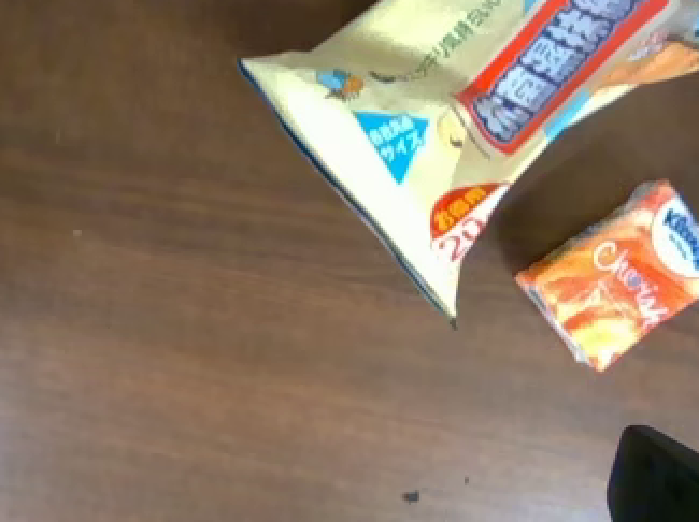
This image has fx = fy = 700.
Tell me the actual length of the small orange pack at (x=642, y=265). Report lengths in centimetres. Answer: ~7.3 centimetres
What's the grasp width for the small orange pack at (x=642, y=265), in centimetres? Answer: ~5.0 centimetres
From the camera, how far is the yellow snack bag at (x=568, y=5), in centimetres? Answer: ~28.1 centimetres
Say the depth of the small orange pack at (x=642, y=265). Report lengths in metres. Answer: ~0.297 metres
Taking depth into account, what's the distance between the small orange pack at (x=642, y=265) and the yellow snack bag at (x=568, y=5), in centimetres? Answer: ~11.4 centimetres
